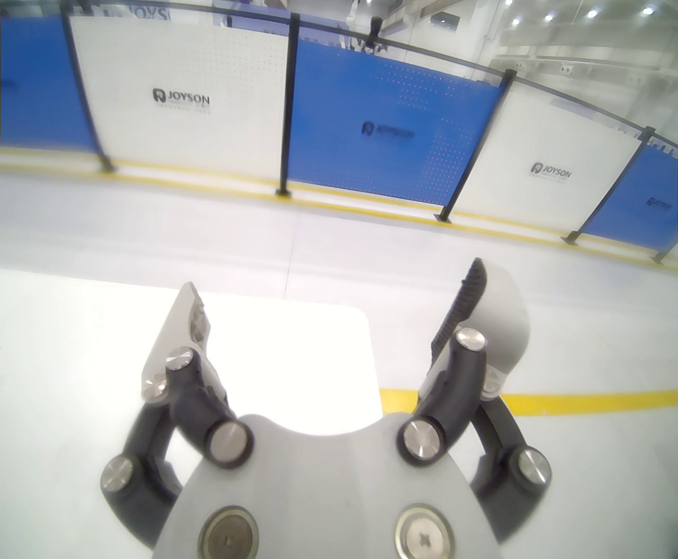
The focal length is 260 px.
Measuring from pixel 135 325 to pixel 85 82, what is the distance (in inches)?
91.02

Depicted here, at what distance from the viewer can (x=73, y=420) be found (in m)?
0.290

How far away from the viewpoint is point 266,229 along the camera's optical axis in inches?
67.00

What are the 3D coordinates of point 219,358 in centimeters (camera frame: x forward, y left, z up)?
(38.6, 17.4, -13.8)

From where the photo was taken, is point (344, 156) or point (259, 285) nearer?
point (259, 285)

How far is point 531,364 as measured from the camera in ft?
3.971

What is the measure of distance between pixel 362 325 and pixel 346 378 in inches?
4.36

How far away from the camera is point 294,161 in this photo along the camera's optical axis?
78.66 inches

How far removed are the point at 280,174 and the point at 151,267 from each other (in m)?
1.179

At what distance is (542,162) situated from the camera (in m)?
2.036

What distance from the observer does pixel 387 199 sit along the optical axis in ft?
7.302

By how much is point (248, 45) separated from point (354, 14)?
72.2 cm

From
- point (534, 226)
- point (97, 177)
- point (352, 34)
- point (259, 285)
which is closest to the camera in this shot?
point (259, 285)

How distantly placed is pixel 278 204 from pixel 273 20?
112.8cm

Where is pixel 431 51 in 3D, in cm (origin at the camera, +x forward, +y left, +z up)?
(167.8, -69.5, 151.4)

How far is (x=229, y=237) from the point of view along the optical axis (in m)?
1.576

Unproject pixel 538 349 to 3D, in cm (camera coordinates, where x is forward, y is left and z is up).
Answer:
(129.4, -109.9, -42.9)

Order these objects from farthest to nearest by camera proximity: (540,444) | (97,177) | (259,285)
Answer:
(97,177) > (259,285) > (540,444)

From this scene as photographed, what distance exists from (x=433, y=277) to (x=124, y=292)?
5.124 feet

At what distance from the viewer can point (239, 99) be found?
1.721 m

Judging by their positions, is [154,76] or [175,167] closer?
[154,76]

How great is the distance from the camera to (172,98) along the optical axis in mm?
1701

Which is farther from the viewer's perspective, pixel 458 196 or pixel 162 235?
pixel 458 196
